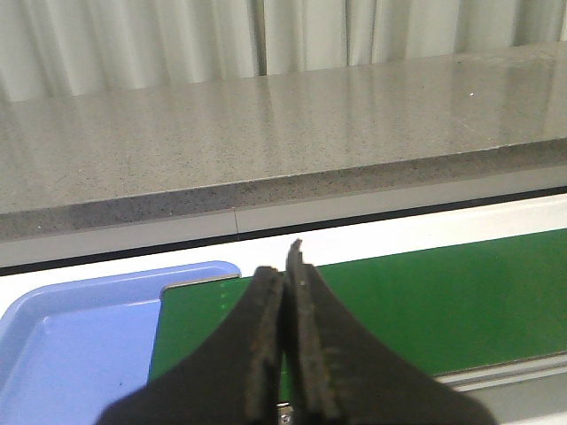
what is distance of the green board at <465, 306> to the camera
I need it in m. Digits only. 0.374
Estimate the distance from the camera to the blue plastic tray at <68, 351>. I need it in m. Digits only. 0.463
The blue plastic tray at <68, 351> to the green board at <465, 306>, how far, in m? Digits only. 0.396
